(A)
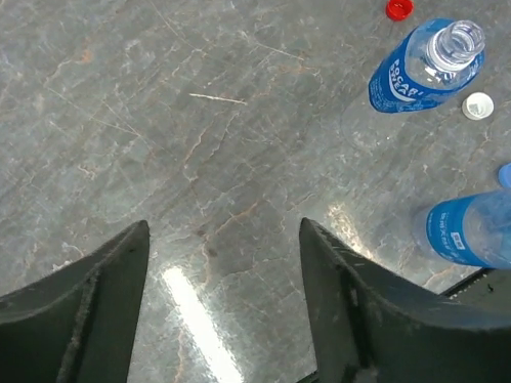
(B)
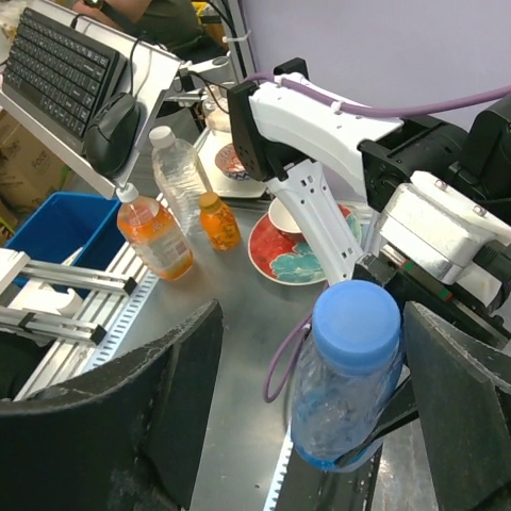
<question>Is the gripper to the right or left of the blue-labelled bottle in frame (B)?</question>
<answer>left</answer>
